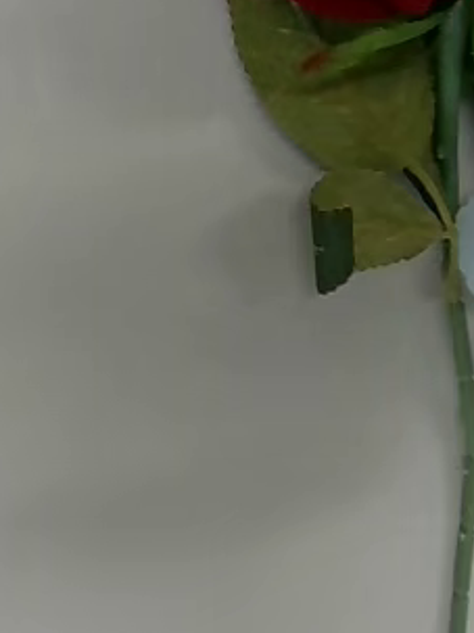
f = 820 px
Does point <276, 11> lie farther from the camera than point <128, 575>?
No
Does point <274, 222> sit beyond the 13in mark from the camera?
No
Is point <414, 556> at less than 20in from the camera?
Yes
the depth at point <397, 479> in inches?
About 11.1in
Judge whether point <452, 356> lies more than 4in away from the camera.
Yes
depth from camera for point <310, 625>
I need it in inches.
About 11.6in
